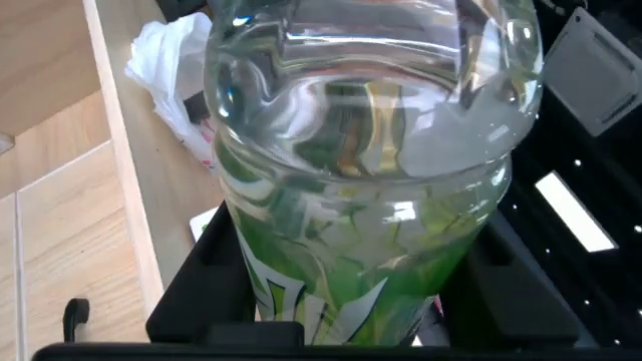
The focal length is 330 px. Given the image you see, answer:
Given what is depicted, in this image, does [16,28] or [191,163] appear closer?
[191,163]

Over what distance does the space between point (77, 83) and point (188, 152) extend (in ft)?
3.053

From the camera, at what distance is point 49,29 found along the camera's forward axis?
94.1 centimetres

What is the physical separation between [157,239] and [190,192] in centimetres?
12.3

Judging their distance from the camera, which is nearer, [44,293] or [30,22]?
[44,293]

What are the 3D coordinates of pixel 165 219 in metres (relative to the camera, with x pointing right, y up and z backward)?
(-0.142, -0.035, -0.302)

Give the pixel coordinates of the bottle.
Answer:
[372, 181]

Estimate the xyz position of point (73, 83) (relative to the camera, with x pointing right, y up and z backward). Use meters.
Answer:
(-0.817, 0.323, -1.083)

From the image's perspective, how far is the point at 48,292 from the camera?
26.5cm

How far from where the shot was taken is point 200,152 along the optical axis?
478mm

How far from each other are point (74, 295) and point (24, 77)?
111.3cm

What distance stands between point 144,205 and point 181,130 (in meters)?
0.179

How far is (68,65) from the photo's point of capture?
40.65 inches

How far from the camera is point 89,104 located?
3.815 feet

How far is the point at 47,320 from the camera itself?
0.832 ft

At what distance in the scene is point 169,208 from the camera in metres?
0.318

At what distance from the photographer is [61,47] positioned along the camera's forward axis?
98.8cm
